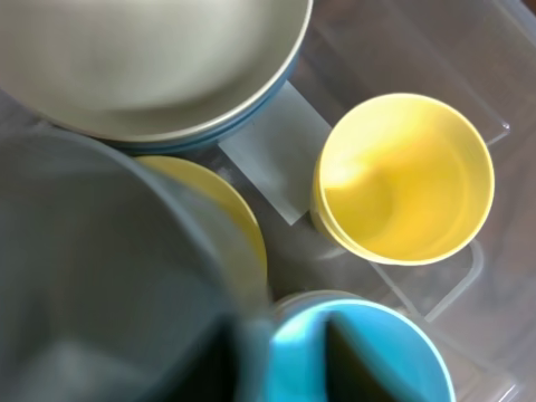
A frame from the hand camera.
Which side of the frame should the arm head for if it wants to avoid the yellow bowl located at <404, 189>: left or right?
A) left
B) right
A
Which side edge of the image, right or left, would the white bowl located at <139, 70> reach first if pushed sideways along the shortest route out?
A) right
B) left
B
